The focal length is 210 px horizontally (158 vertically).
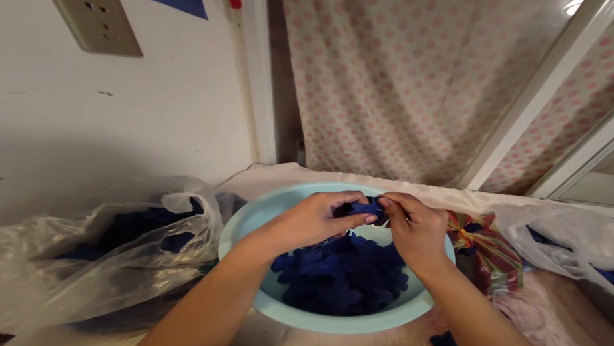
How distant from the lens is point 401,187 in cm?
68.8

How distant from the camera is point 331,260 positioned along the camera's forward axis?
320 mm

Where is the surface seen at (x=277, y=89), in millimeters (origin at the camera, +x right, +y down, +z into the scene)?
(-98, -411, 870)

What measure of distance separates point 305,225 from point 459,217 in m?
0.388

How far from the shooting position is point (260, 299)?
8.56 inches

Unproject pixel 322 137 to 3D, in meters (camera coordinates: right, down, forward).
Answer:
(0.068, -0.183, 0.863)

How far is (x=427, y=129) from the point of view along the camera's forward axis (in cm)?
71.6

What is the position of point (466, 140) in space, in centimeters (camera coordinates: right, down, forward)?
(59.8, -16.2, 71.1)

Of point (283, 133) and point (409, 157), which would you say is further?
point (283, 133)

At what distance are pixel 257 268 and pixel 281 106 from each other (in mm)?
860

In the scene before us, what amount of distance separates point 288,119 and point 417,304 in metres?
0.867

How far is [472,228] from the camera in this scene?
0.393 metres

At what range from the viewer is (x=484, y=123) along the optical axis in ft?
2.186

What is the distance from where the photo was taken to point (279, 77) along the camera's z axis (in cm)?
81.7

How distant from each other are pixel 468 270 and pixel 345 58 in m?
0.766

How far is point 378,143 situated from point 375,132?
0.063 metres

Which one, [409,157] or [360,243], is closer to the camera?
[360,243]

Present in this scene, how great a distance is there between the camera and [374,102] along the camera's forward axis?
739 mm

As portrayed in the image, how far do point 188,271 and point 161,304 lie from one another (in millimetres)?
52

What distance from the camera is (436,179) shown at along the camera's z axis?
87.1cm
